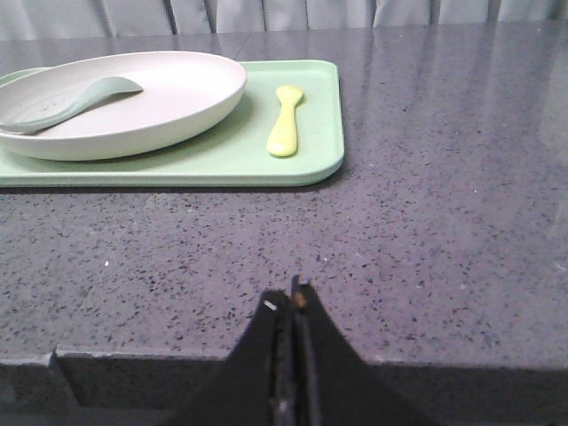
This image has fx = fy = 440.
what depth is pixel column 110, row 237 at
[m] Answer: 0.253 m
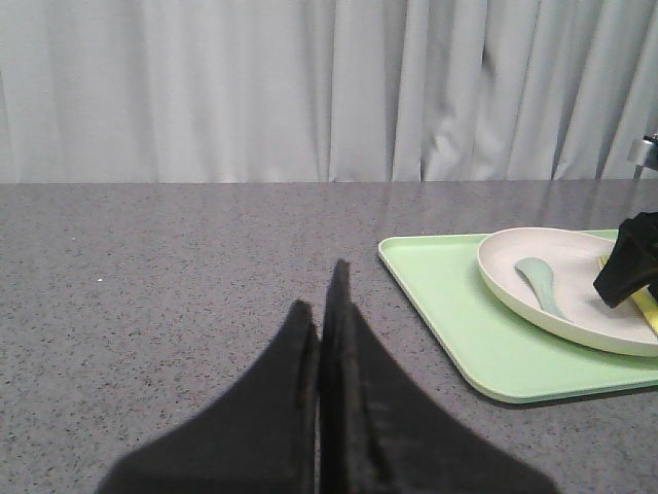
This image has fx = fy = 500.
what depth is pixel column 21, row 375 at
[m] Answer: 0.365 m
